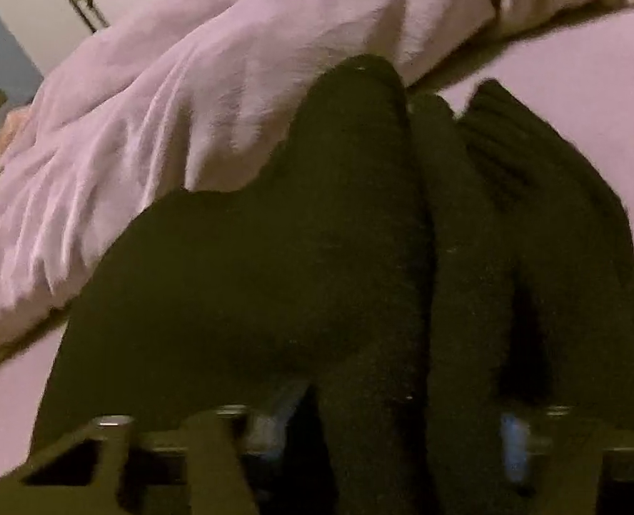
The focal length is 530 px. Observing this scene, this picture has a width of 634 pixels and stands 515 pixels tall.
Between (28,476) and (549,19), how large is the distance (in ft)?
1.402

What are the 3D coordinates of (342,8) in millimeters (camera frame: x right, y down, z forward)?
(14, -182, 362)

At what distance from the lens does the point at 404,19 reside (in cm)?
35.9

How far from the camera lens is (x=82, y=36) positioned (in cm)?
198.0

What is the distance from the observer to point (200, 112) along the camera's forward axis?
0.406 metres

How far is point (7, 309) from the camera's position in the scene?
495 mm

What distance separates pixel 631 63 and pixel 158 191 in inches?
14.25

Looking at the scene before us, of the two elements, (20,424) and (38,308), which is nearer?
(20,424)

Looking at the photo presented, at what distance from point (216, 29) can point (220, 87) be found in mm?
63

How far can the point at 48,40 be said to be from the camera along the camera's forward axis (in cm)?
200.5

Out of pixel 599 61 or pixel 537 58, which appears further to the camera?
pixel 537 58

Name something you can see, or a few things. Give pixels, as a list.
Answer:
- garment [313, 265]

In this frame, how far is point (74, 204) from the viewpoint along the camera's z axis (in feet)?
1.498

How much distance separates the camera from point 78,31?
77.33 inches

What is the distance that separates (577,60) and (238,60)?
0.246 metres

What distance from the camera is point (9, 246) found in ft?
1.617

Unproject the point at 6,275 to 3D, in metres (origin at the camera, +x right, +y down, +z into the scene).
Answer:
(-0.325, 0.017, 0.489)
